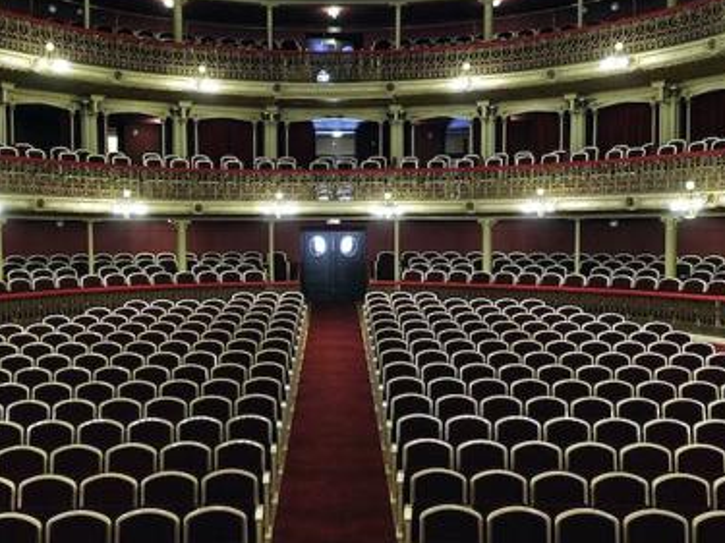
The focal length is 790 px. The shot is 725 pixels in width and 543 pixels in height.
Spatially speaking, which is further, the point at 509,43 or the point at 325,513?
the point at 509,43

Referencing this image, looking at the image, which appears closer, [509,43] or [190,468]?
[190,468]

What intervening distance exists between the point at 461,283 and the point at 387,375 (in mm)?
10905

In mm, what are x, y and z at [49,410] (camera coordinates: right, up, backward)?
(-3825, -1699, -9528)

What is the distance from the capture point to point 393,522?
7969mm

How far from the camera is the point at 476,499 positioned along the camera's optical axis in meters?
7.12

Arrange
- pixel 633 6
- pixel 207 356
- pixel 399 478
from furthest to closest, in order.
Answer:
pixel 633 6 → pixel 207 356 → pixel 399 478

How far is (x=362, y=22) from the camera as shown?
2882cm

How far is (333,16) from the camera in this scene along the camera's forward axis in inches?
1122

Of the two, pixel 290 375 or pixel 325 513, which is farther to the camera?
pixel 290 375

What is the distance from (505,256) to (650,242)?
4369 mm

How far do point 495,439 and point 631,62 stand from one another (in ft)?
53.5

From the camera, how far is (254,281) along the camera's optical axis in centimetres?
2258

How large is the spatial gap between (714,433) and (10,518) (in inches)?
283

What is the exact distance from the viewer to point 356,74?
25436mm

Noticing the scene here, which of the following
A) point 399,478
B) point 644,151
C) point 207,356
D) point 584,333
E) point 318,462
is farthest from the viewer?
point 644,151

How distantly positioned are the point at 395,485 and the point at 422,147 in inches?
828

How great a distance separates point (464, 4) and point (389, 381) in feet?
67.1

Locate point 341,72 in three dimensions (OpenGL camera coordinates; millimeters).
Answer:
(-698, 6490, -25449)

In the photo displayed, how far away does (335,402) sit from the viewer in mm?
12248

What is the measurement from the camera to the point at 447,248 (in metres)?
27.0

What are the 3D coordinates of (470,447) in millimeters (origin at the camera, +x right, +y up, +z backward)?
(1086, -1768, -8010)

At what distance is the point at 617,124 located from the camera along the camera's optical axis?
26048mm
